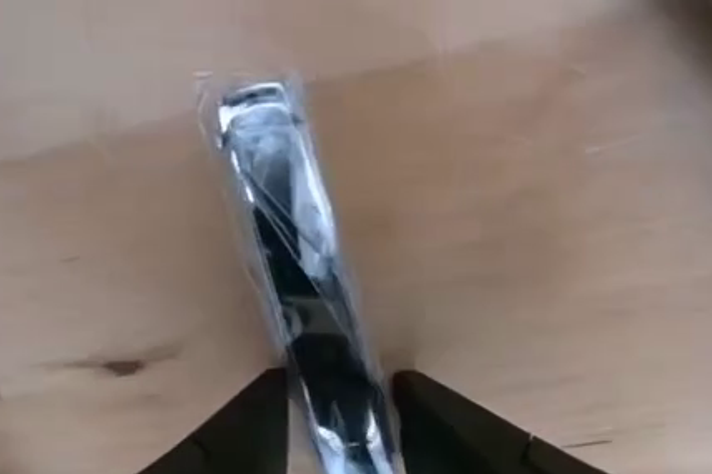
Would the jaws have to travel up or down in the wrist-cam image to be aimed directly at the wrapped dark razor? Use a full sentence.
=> In the camera picture, the vertical way to aim at the wrapped dark razor is up.
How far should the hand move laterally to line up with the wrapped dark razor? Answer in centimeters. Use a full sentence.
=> Seen from the wrist camera, the wrapped dark razor is offset from the fingertips by 0.9 cm to the left.
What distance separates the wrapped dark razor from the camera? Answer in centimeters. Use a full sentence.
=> The wrapped dark razor appears at a camera distance of 9.7 cm.
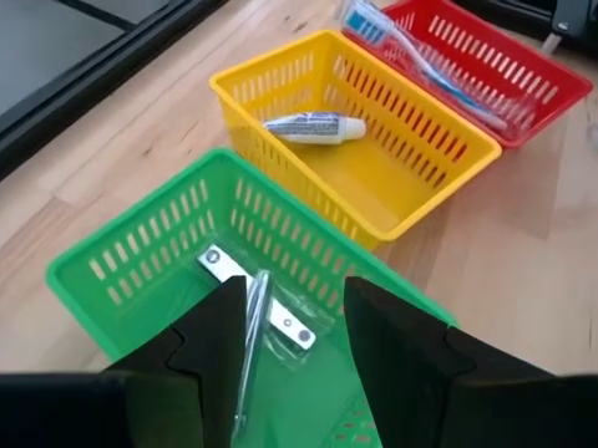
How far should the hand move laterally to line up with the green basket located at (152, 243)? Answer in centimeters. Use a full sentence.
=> Seen from the wrist camera, the green basket located at (152, 243) is offset from the fingertips by 6.8 cm to the left.
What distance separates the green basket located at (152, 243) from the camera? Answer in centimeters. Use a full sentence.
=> The green basket located at (152, 243) appears at a camera distance of 21.4 cm.
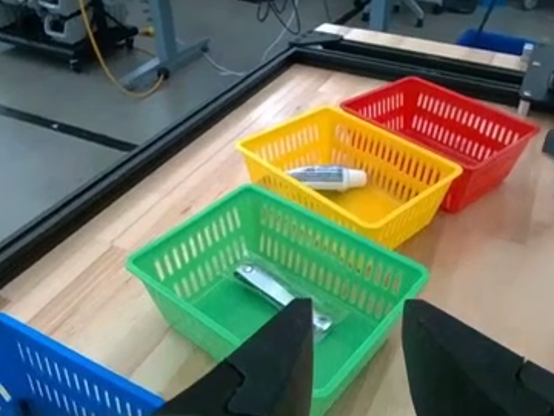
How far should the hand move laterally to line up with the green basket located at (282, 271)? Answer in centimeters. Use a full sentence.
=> Seen from the wrist camera, the green basket located at (282, 271) is offset from the fingertips by 3.5 cm to the left.
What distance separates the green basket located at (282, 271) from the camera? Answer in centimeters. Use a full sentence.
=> The green basket located at (282, 271) appears at a camera distance of 37.0 cm.
